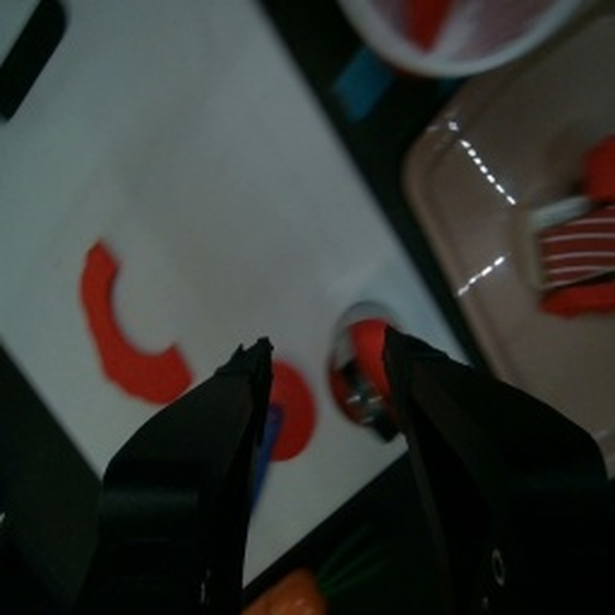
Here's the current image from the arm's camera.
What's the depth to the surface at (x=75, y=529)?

31.1 cm

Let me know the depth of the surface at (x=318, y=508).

28.6 cm

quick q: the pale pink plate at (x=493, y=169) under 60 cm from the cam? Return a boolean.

True

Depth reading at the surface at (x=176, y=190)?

25.8 cm

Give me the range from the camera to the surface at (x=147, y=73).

25.0 cm

